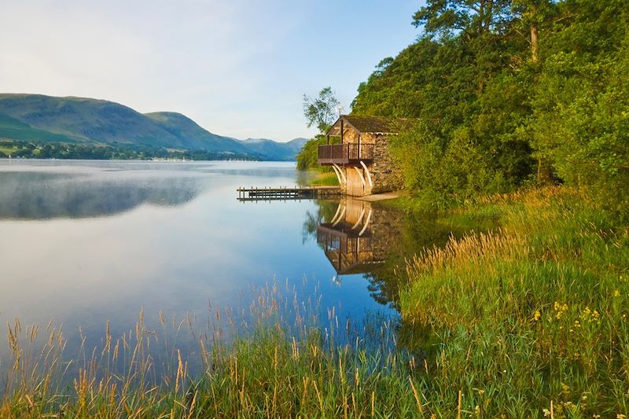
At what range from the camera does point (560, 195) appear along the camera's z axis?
2050 centimetres

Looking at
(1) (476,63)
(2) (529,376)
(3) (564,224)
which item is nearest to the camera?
(2) (529,376)

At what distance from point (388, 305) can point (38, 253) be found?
57.5 feet

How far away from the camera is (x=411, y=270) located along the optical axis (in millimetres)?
14812

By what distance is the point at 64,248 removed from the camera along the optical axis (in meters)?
21.4

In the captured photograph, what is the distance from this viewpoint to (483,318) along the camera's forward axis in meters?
8.19

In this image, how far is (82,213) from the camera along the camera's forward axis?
33.9 m

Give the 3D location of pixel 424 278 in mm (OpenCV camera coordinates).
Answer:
(3054, 1927, 11453)

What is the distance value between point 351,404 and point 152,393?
343 cm

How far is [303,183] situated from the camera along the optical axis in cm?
6322

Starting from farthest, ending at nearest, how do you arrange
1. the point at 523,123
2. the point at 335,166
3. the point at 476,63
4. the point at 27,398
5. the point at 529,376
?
the point at 335,166 → the point at 476,63 → the point at 523,123 → the point at 529,376 → the point at 27,398

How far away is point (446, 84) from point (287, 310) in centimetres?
2445

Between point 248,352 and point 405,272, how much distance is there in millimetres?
9172

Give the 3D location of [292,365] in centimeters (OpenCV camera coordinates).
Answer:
(-36, 257, 679)

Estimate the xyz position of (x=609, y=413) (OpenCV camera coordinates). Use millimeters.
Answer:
(3723, 2568, 5188)

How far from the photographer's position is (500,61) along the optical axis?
29078 mm

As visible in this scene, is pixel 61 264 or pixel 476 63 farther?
pixel 476 63

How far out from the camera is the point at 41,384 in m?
5.84

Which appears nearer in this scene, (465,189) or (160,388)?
(160,388)

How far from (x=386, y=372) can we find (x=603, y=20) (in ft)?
77.0

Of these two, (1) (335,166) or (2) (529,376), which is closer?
(2) (529,376)

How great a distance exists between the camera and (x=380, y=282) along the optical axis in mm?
14453

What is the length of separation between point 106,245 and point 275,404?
19820mm
